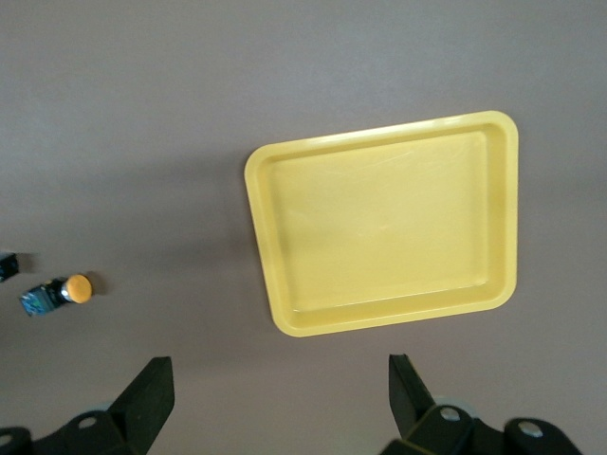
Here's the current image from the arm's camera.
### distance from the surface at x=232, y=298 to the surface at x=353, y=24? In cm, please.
38.4 centimeters

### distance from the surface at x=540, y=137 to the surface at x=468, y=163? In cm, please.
9.5 centimeters

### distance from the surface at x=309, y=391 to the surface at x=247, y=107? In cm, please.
42.7 centimeters

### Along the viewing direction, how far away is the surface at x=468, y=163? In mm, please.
473 millimeters

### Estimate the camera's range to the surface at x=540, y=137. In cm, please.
46.4 centimeters

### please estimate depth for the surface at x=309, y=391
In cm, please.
56.8 centimeters

